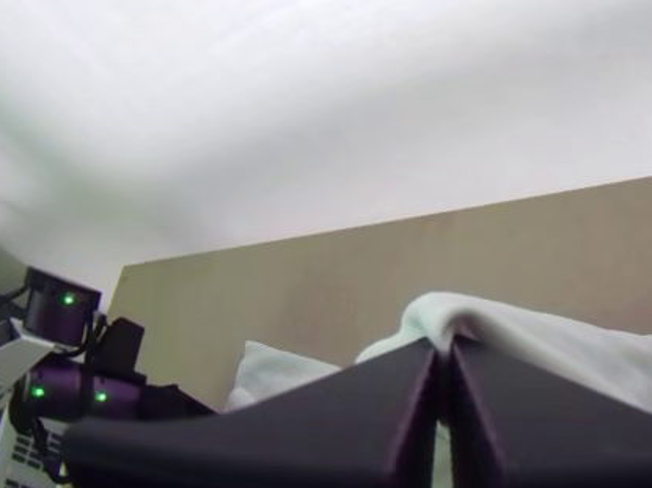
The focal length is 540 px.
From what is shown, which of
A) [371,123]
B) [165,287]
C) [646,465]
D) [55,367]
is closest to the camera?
[646,465]

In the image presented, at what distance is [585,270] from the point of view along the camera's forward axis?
381 mm

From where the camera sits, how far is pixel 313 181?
2.007 ft

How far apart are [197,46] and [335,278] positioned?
0.266 m

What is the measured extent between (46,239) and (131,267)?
0.256m

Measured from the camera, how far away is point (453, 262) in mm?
466

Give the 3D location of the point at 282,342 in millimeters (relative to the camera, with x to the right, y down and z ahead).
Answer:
(-48, 102, 556)

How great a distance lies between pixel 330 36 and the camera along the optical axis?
432 mm

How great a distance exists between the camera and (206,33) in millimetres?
459

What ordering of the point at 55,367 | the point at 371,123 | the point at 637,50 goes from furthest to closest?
the point at 371,123, the point at 55,367, the point at 637,50

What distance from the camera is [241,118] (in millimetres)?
551

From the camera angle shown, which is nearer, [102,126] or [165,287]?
[102,126]

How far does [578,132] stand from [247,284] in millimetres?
405

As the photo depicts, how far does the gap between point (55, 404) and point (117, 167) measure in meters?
0.369

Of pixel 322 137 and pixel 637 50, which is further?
pixel 322 137

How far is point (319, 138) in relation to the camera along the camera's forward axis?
1.796ft

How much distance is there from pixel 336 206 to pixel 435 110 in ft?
0.667

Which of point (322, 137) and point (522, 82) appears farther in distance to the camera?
point (322, 137)

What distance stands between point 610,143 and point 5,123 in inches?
29.93

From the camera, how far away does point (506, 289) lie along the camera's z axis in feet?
1.374

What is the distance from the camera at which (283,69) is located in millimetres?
477

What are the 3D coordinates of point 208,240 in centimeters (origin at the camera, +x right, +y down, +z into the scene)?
(-17.8, -0.3, 79.8)

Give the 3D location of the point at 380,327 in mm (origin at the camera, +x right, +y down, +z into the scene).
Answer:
(48, 75, 484)
